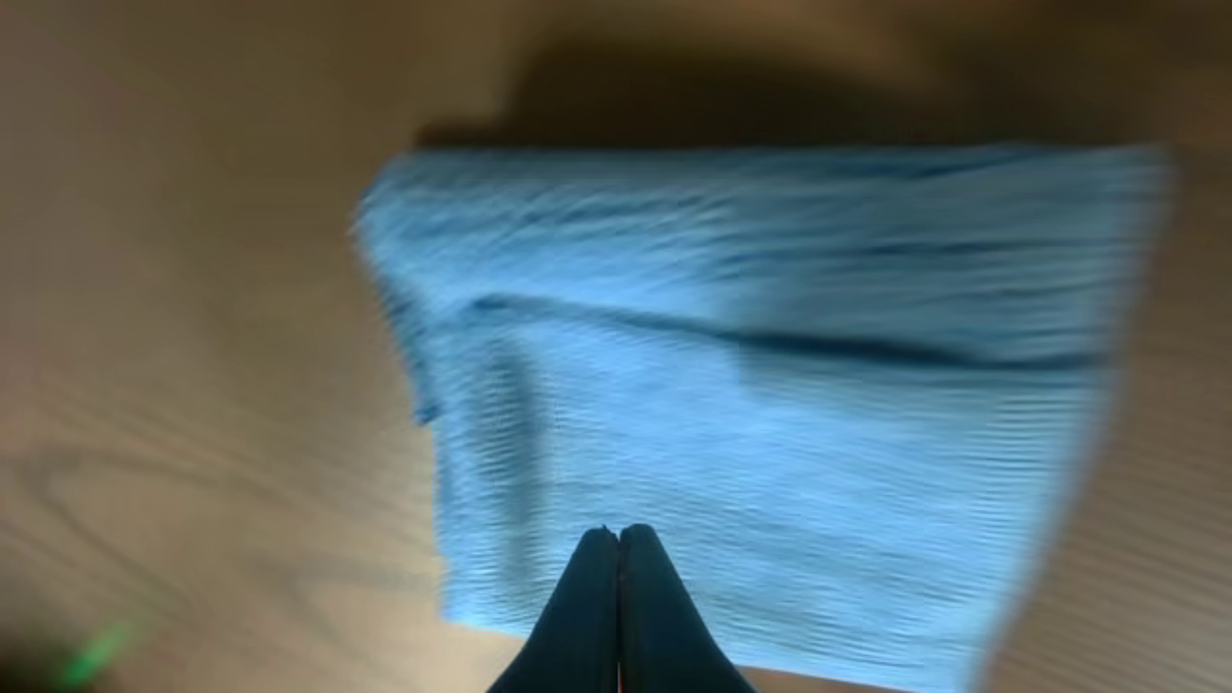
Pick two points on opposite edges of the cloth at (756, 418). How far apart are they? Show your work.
True size ≈ 17.7 cm
Opposite edges: (420, 418), (1102, 418)
Apparent size = 1102 - 420 = 682 px
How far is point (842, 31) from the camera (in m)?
0.13
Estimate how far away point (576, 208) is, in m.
0.14
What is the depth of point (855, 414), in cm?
14.8
